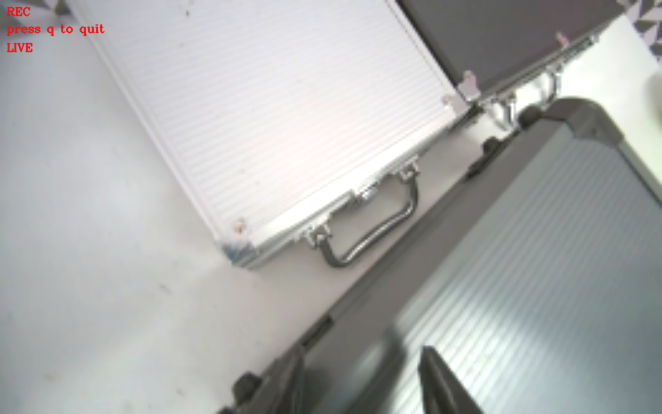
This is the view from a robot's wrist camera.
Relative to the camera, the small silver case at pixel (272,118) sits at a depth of 131 mm.
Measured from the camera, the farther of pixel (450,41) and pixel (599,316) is pixel (450,41).
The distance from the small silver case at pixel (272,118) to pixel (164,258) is 122 mm.
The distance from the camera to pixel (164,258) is 163 mm.
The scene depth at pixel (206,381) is 157 mm.
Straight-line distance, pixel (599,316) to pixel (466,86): 161 mm.
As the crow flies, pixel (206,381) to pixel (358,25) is 254 mm.
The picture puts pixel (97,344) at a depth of 149 mm.
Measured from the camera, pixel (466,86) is 180 mm away.
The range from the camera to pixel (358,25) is 164 mm.
